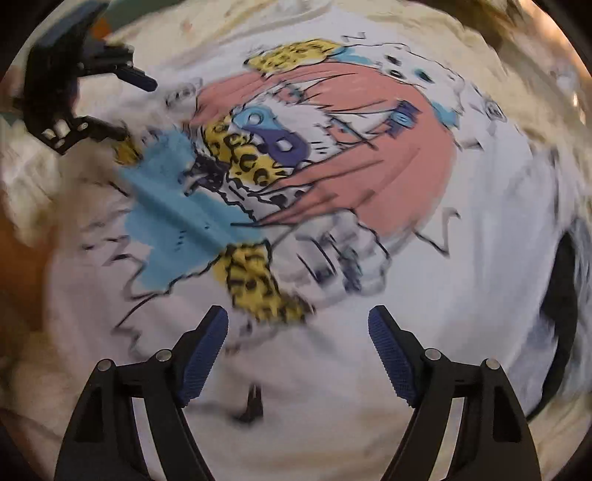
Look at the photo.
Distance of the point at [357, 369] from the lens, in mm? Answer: About 119 mm.
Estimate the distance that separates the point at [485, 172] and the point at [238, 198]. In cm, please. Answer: About 19.8 cm.
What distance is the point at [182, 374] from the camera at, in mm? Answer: About 60 mm.
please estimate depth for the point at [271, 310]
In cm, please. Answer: About 13.1 cm.
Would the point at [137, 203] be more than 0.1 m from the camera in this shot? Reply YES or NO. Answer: YES.
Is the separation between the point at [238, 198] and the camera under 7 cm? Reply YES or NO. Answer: NO.
